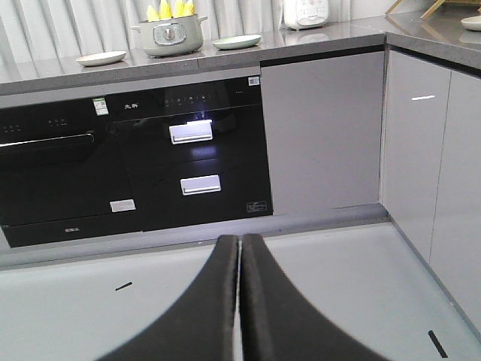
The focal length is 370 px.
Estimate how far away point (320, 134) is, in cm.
150.4
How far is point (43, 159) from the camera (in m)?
1.495
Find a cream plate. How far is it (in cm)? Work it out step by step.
Position in the image: (110, 56)
Edge pixels: (78, 62), (124, 55)
Span in pixels = √((124 - 78)² + (62 - 55)²) = 47 px
Actual span ≈ 17.8 cm
Depth = focal length × actual span / span in pixels = 370 × 17.8 / 47 = 140.1 cm
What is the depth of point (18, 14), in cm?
187.1
